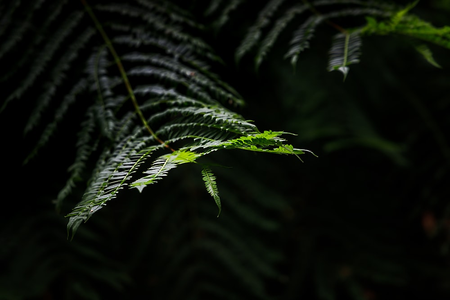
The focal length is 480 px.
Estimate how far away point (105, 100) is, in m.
0.800
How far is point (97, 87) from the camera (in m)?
0.827
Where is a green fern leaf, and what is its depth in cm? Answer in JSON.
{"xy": [164, 167], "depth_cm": 55.8}
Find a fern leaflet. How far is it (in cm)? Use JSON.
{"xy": [211, 186], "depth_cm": 56.3}
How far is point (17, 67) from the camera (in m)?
0.840
